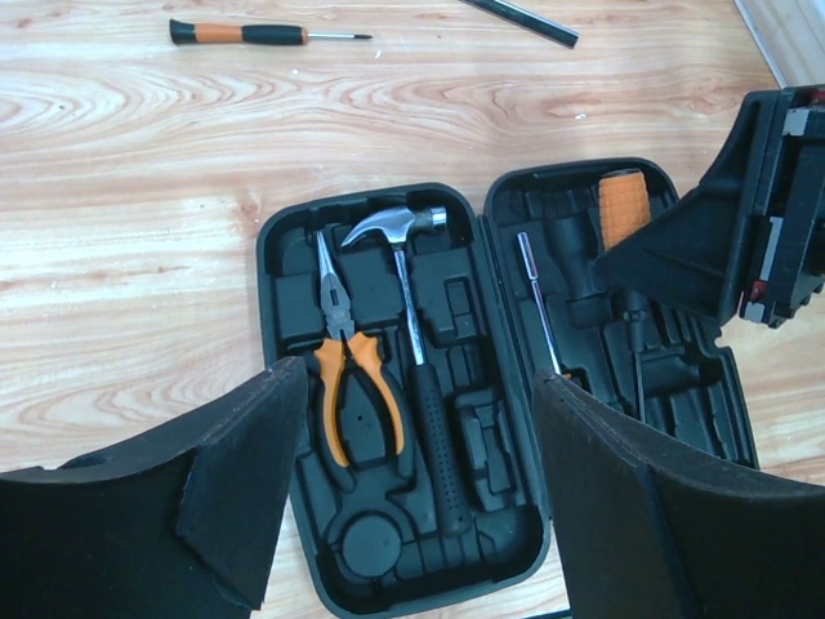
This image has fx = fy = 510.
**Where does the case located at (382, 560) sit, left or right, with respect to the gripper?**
Left

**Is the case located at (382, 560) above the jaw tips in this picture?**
Nope

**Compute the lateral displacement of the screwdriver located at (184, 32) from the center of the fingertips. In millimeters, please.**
Left 172 millimeters

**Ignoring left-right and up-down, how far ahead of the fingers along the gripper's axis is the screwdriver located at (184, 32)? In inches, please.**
Roughly 11.5 inches

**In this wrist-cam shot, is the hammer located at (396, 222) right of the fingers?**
Nope

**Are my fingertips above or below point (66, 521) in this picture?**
Above

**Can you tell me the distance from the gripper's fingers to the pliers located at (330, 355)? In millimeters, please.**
Roughly 170 millimeters

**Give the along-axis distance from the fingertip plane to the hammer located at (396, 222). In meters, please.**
Roughly 0.179 meters

